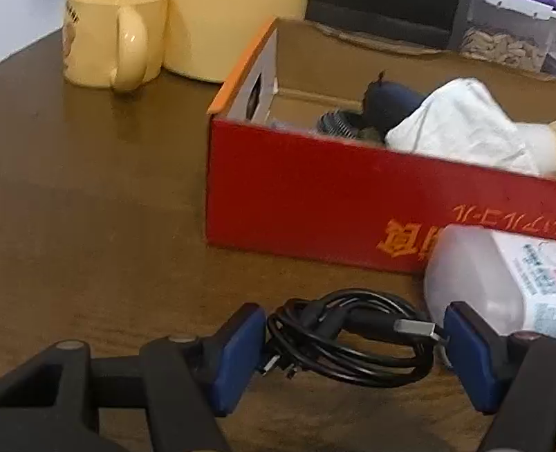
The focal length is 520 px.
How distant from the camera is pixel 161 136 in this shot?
0.358 metres

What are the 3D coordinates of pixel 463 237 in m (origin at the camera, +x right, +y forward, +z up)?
(0.084, 0.224, -0.006)

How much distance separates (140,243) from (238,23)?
25.2cm

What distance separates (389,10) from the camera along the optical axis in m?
0.537

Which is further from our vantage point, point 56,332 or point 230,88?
point 230,88

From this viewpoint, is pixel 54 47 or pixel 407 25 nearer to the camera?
pixel 54 47

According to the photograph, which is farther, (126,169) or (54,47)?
(54,47)

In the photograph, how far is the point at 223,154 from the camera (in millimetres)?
230

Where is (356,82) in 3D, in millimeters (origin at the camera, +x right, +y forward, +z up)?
(67, 432, 124)

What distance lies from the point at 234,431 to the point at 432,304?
0.108 m

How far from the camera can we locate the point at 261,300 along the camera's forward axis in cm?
23.6

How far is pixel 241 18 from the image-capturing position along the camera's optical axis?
426 millimetres

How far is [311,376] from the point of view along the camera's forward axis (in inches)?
7.96

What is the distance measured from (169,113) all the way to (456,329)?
319 mm

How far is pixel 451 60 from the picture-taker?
40.9 centimetres

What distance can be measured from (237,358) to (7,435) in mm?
58

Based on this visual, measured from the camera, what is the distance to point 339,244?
25.3 cm
